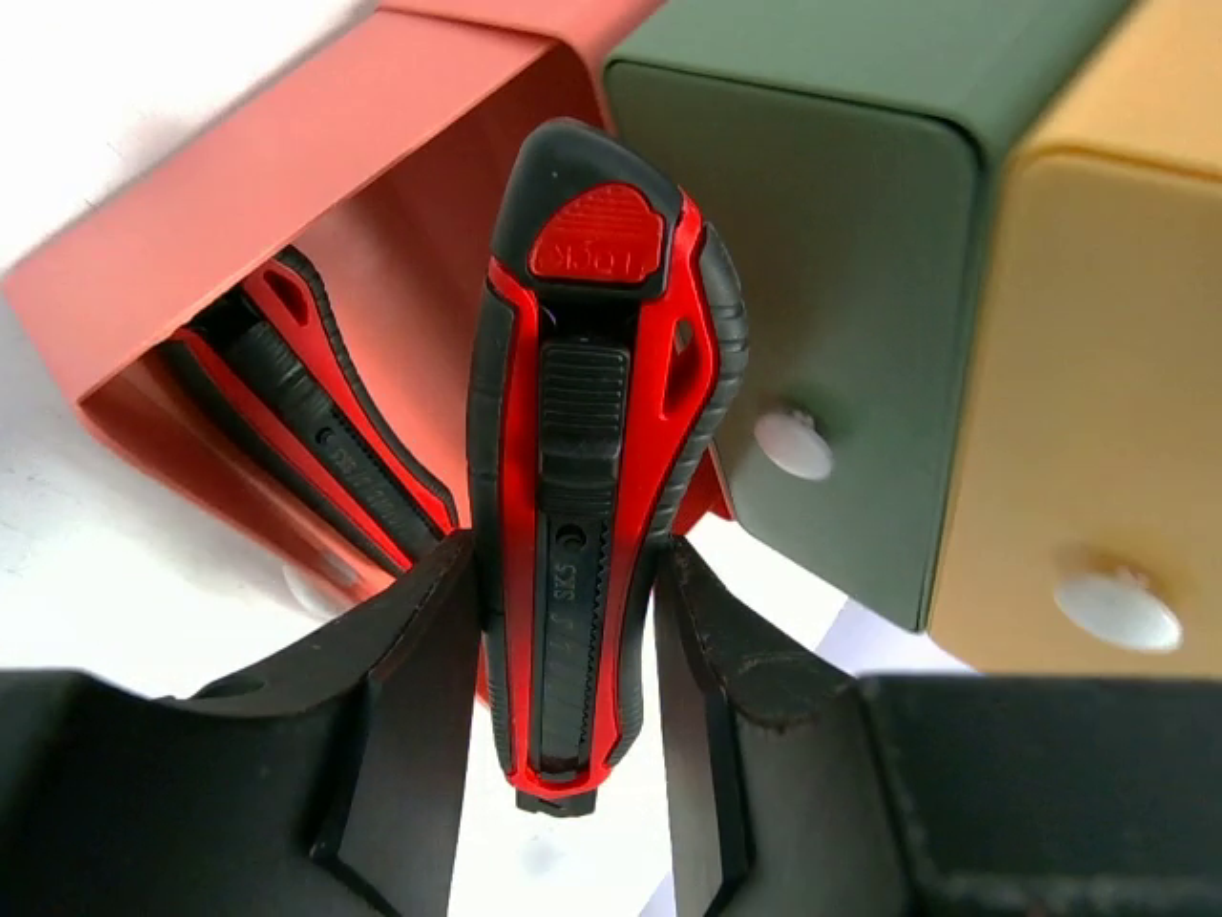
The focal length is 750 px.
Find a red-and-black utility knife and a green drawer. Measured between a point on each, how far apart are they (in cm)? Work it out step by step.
Red-and-black utility knife: at (608, 363), depth ≈ 10.7 cm
Green drawer: at (842, 132), depth ≈ 10.7 cm
Gap in the image plane ≈ 4.8 cm
Depth gap = 10.7 - 10.7 = 0.0 cm
Straight-line distance = √(gap in the image plane² + depth gap²) = √(4.8² + 0.0²) = 4.8 cm
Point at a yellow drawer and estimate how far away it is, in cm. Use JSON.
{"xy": [1083, 516], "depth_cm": 13.4}
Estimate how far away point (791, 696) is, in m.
0.071
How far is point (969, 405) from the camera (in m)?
0.134
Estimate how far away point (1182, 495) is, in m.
0.115
